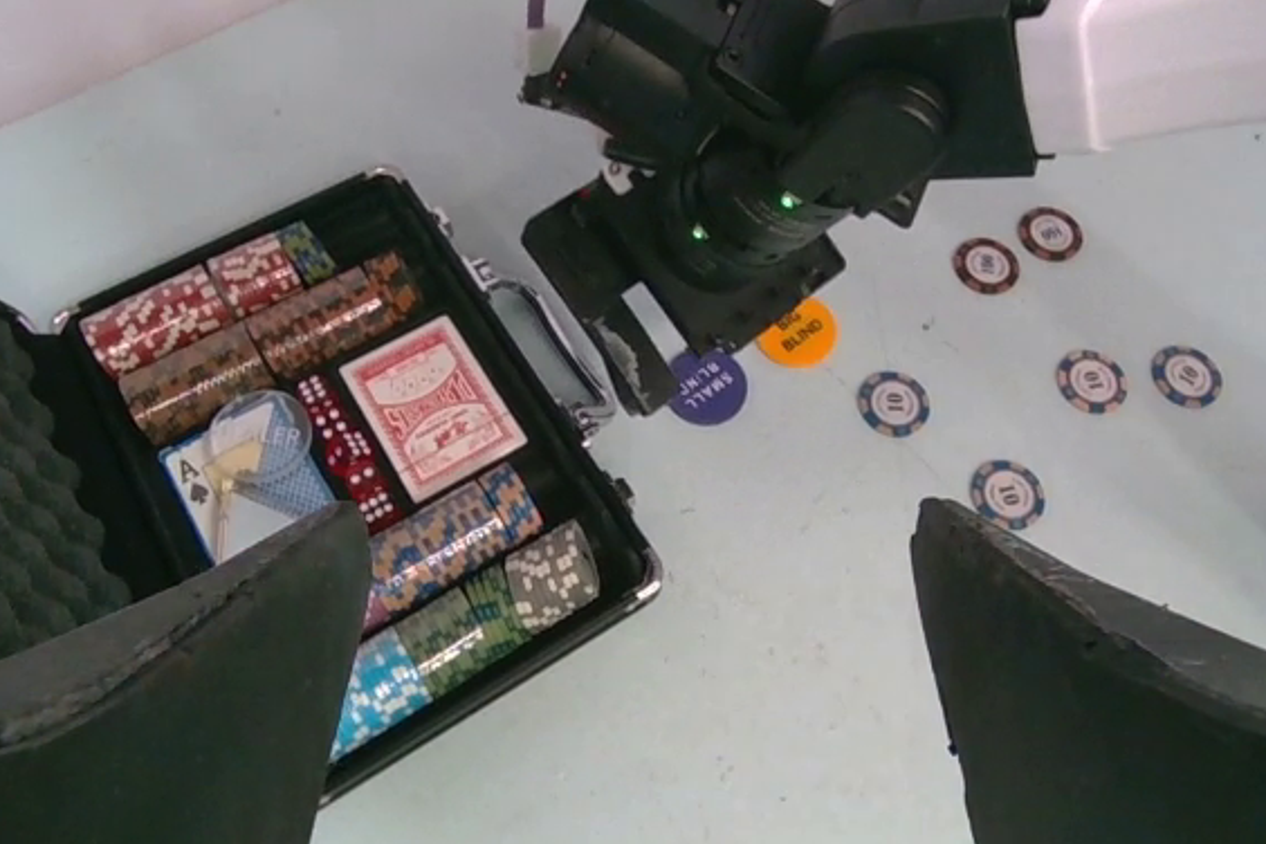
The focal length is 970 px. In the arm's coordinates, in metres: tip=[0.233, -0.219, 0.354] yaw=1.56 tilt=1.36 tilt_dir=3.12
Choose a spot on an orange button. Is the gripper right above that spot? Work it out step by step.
Orange button: pixel (793, 353)
Spot straight below the gripper: (615, 779)
Offset right in the picture ~ 0.100 m
Offset up in the picture ~ 0.232 m
Picture right, in the arm's axes = (cos(yaw), sin(yaw)) = (cos(1.56), sin(1.56)) = (0.011, 1.000)
Picture up, in the arm's axes = (-sin(yaw), cos(yaw)) = (-1.000, 0.011)
Move = offset right * picture right + offset up * picture up = 0.100 * (0.011, 1.000) + 0.232 * (-1.000, 0.011) = (-0.231, 0.103) m
New position = tip + move = (0.233, -0.219) + (-0.231, 0.103) = (0.002, -0.116) m
Distance to move = sqrt((-0.231)**2 + 0.103**2) = 0.253 m
Lined up (within 0.02 m)? 0.253 >= 0.02, so no
